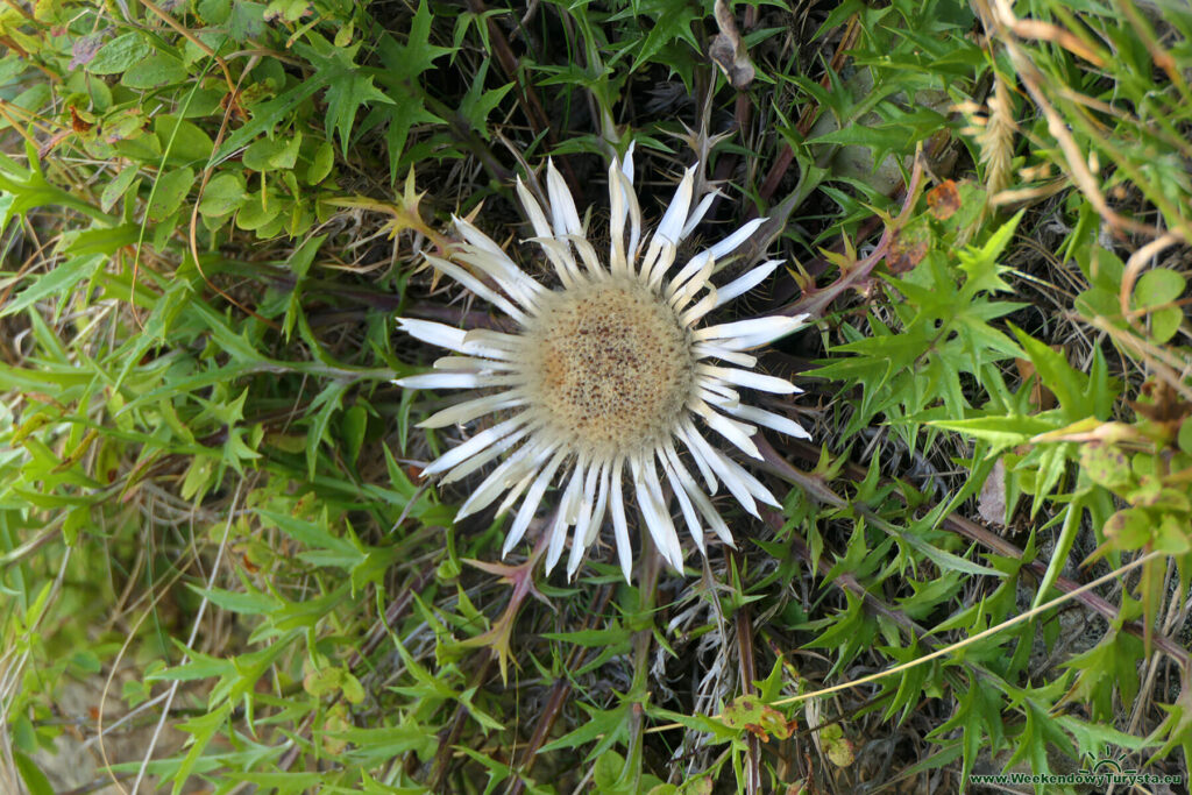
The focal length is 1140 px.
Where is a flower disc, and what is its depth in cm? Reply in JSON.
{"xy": [608, 366], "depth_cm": 27.5}
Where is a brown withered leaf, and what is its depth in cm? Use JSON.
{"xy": [993, 496], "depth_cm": 26.3}
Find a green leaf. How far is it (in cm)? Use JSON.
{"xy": [999, 428], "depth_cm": 21.5}
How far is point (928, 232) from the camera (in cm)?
23.9
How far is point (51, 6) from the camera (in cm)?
25.4
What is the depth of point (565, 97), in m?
0.298
